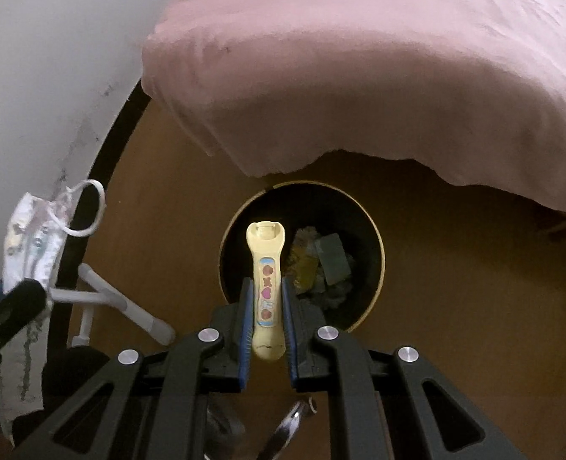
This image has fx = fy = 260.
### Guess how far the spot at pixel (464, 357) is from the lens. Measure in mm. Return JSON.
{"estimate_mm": 466}

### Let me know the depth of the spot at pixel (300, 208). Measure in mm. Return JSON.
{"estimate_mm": 490}

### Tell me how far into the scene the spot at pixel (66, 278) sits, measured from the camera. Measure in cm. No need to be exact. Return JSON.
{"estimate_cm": 76}

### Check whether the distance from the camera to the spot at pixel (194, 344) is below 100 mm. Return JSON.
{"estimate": true}

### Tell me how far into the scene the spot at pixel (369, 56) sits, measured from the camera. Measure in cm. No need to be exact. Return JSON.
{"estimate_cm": 21}

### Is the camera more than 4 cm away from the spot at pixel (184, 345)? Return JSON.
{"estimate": true}

